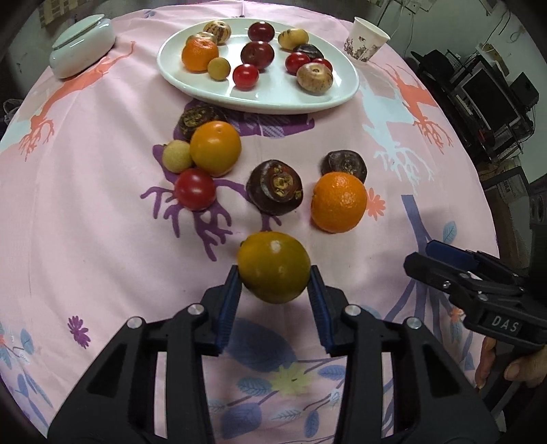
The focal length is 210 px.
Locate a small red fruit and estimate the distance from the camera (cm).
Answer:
(195,189), 13.7 cm

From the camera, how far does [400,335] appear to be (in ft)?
0.207

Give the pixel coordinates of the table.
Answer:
[103, 239]

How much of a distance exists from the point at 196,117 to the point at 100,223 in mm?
121

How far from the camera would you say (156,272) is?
0.133 metres

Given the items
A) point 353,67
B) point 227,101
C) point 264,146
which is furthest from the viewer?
point 353,67

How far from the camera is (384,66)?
31.2cm

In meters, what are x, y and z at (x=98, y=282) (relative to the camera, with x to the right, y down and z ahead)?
(-0.138, 0.052, 0.117)

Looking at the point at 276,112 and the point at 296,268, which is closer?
the point at 296,268

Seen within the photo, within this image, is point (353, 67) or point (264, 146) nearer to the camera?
point (264, 146)

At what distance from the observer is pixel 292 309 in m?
0.145

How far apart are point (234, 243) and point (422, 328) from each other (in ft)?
0.429

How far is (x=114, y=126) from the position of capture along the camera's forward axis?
15.6 cm

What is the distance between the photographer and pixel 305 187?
181mm

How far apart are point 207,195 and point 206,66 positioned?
0.168 meters

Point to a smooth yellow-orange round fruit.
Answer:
(215, 149)

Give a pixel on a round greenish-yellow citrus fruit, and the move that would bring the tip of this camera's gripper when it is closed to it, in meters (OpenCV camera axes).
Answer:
(274,266), offset (0.000, -0.011, -0.030)

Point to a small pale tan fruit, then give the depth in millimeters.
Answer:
(177, 155), 141 millimeters

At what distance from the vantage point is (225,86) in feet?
0.636

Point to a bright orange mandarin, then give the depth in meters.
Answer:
(338, 202), 0.142 meters

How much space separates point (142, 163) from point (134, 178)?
0.051 ft

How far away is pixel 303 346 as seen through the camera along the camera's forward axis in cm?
13.8

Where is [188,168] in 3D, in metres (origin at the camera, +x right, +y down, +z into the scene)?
(-0.067, -0.039, 0.152)
